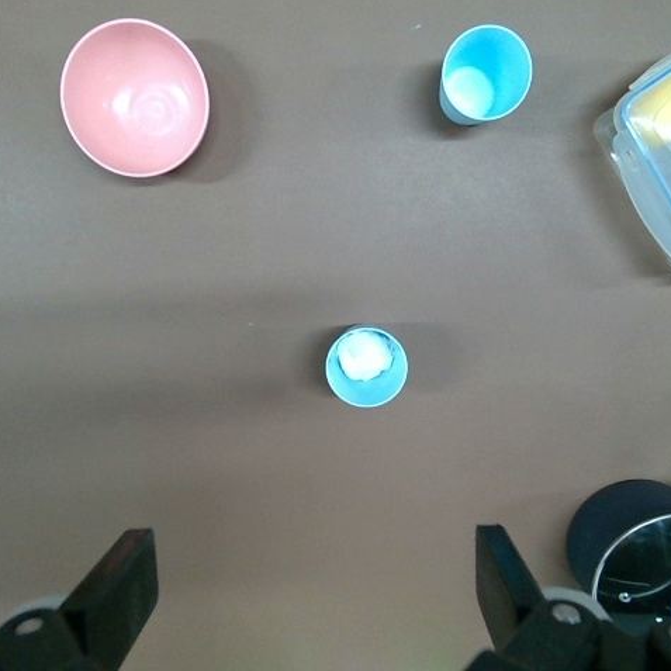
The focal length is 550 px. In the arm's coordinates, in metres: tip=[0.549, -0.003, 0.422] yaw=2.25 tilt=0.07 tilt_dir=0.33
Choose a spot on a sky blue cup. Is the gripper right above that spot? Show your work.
Sky blue cup: pixel (373, 393)
Going straight down, the gripper lands at: (349, 317)
Error right in the picture: about 0.024 m
Error up in the picture: about -0.068 m
Picture right, in the arm's axes = (cos(yaw), sin(yaw)) = (cos(2.25), sin(2.25)) = (-0.628, 0.778)
Picture up, in the arm's axes = (-sin(yaw), cos(yaw)) = (-0.778, -0.628)
Move = error right * picture right + error up * picture up = 0.024 * (-0.628, 0.778) + (-0.068) * (-0.778, -0.628) = (0.038, 0.061) m
Target = tip + move = (0.549, -0.003) + (0.038, 0.061) = (0.587, 0.058) m
Distance to move = sqrt(0.038^2 + 0.061^2) = 0.072 m
Lined up (within 0.02 m)? 0.072 >= 0.02, so no
